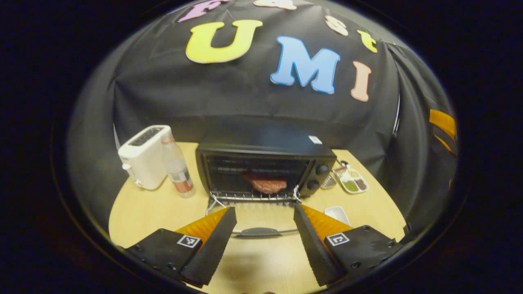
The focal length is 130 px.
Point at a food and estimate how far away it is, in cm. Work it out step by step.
Position in the image: (269, 185)
Endpoints: (244, 178), (283, 188)
Apparent size = sqrt((283 - 244)**2 + (188 - 178)**2) = 40 px
Physical size ~ 11.7 cm
Depth = focal length * physical size / apparent size = 130 * 11.7 / 40 = 38.0 cm
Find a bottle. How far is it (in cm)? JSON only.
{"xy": [173, 158], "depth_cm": 27.3}
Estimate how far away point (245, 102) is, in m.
0.56
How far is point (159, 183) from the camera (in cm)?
36.0
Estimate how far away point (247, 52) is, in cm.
41.5
